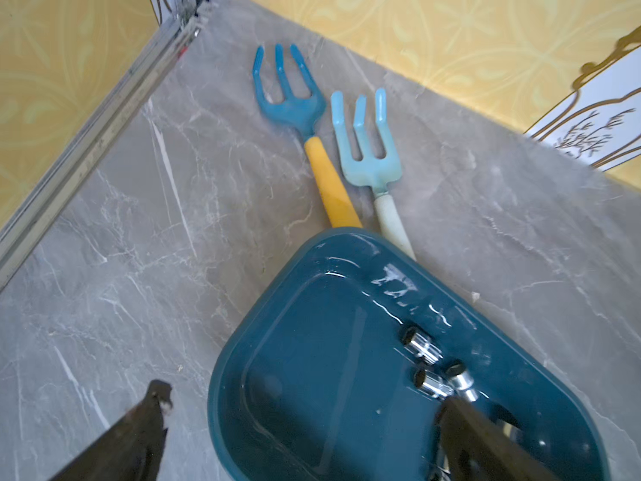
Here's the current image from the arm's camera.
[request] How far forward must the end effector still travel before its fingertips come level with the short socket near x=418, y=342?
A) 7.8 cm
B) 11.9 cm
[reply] B
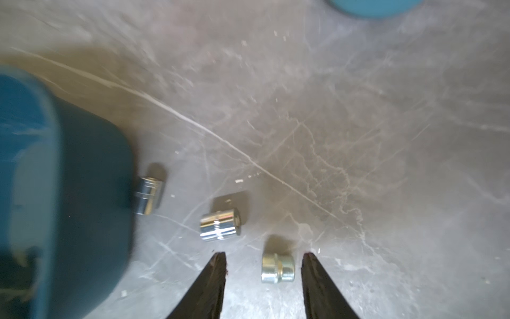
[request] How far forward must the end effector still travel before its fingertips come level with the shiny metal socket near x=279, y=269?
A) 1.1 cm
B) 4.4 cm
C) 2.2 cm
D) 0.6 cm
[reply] C
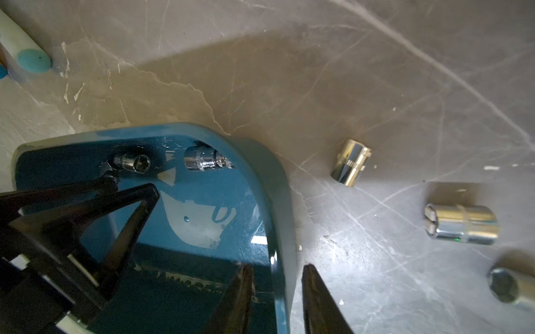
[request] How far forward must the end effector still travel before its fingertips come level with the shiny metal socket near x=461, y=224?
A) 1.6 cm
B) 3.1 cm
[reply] A
